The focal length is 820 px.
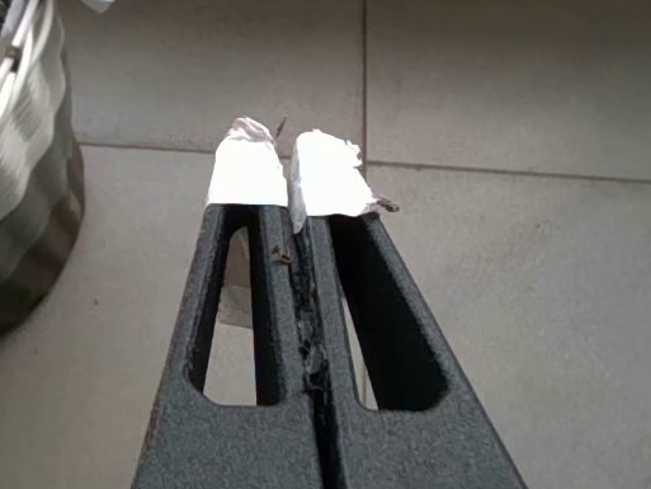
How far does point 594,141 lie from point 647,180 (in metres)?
0.058

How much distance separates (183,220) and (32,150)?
296 millimetres

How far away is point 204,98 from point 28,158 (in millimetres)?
348

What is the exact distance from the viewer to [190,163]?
75.0cm

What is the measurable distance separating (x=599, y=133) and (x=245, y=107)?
1.090 feet

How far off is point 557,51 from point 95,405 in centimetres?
54.5

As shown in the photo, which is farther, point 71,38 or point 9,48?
point 71,38

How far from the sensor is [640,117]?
81.2 cm

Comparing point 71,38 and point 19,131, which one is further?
point 71,38

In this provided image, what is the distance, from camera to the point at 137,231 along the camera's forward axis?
2.375 feet

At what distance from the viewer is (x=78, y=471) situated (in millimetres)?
651

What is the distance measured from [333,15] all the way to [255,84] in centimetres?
10.6

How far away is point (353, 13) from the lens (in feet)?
2.645

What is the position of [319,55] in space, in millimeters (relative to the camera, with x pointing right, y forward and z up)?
(-9, 793, 184)

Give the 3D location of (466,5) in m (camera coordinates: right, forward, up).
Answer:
(0.135, 0.821, 0.236)

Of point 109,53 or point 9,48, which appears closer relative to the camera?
point 9,48

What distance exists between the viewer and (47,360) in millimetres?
676

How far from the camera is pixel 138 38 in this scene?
0.782m

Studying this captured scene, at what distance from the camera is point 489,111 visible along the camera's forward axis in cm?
79.4

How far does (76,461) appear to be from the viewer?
653 mm

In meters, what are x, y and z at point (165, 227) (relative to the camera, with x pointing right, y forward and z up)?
(-0.146, 0.728, 0.015)
